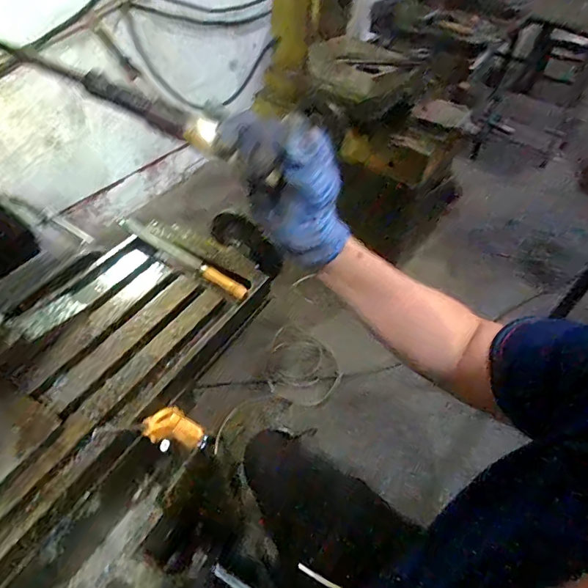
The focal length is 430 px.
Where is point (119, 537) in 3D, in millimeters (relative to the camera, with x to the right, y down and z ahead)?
(-230, 321, 574)

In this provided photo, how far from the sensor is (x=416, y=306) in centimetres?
41.4

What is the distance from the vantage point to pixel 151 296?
0.639m

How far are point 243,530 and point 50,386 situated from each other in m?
0.333

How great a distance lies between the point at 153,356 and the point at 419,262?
0.357 metres

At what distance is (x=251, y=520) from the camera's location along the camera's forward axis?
2.060ft

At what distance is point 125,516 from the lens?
23.03 inches

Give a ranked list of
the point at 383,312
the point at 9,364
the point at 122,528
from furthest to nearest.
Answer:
the point at 122,528 → the point at 9,364 → the point at 383,312

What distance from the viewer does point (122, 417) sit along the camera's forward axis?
51.6 cm

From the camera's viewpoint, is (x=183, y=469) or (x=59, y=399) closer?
(x=59, y=399)

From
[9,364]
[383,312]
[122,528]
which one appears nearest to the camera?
[383,312]

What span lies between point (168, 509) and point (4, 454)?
0.765ft

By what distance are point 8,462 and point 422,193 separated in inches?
20.70

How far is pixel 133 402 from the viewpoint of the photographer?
0.529 m

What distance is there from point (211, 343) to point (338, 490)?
28.5 cm

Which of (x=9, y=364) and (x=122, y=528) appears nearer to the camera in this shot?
(x=9, y=364)

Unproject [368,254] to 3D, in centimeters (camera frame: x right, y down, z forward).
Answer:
(6.6, -3.5, 38.4)

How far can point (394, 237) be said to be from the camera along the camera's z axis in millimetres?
515

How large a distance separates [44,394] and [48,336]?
7.0 cm

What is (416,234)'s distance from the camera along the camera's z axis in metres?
0.499

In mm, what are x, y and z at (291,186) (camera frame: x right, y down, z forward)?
(-2, -79, 318)

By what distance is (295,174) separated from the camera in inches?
12.15
